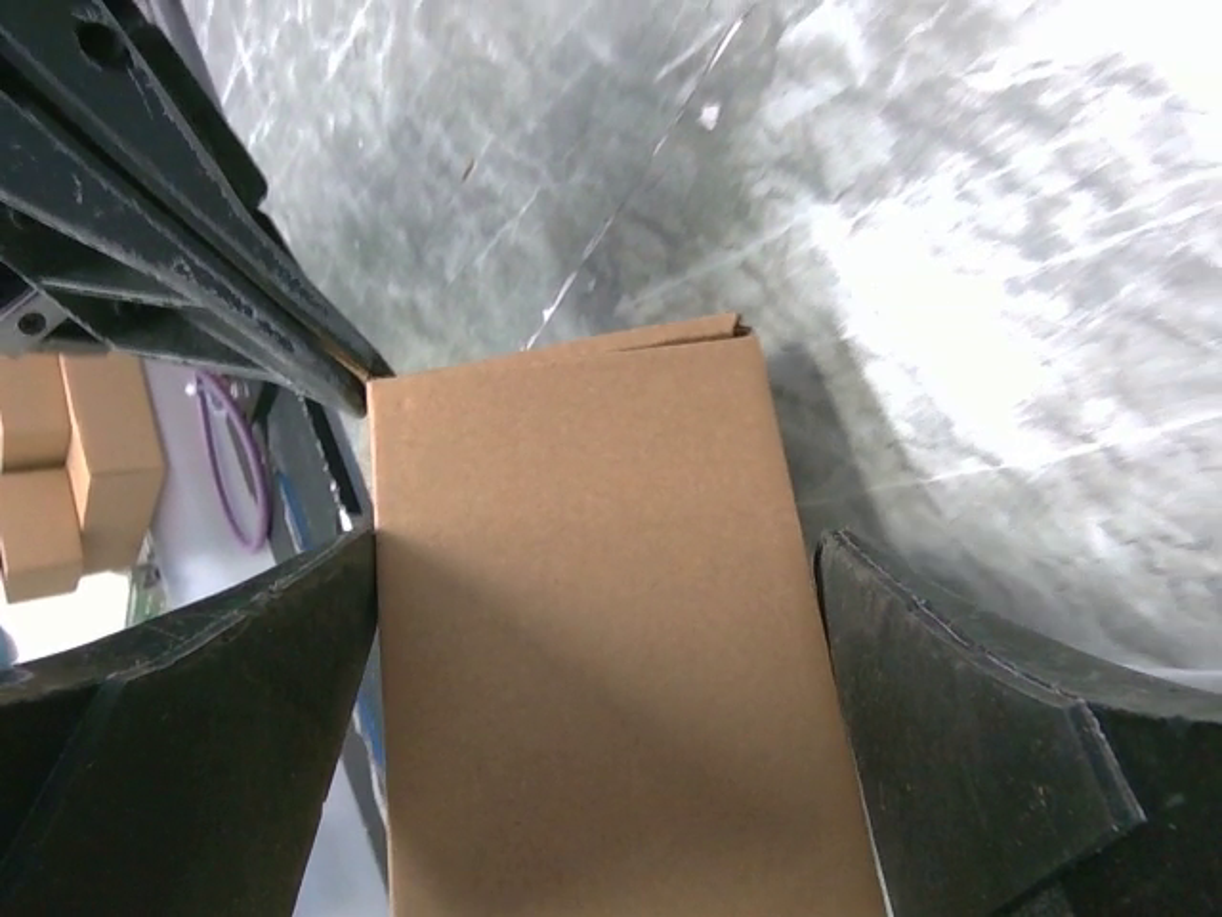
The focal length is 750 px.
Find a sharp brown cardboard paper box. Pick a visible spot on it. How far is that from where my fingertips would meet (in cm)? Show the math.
Where the fingertips would meet: at (598, 547), depth ≈ 14.9 cm
Sharp brown cardboard paper box: at (617, 744), depth ≈ 13.1 cm
Forward = object depth - fingertip depth = 13.1 - 14.9 = -1.8 cm
Right of the fingertips ≈ 0.4 cm
Down from the fingertips ≈ 3.2 cm
Total distance = √(forward² + right² + down²) = √((-1.8)² + 0.4² + 3.2²) = 3.7 cm
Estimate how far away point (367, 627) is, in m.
0.14
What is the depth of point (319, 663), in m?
0.12
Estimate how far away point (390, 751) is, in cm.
13.4
